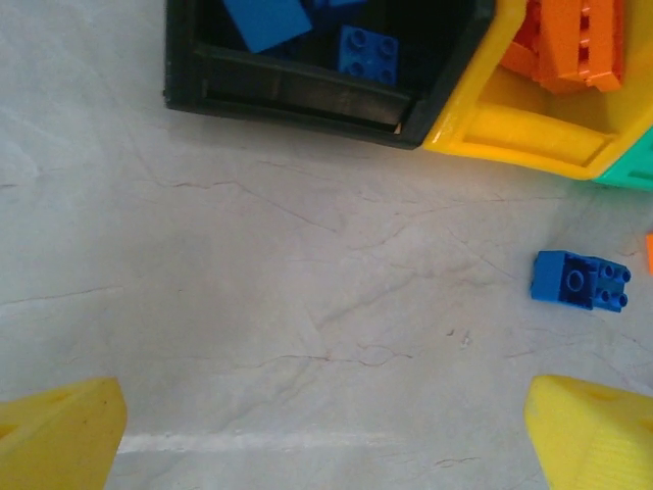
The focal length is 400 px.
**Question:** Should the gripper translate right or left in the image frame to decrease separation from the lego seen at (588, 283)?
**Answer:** right

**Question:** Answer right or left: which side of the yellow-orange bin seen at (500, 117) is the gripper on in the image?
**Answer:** left

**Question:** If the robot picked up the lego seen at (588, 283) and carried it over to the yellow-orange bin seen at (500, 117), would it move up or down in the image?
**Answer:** up

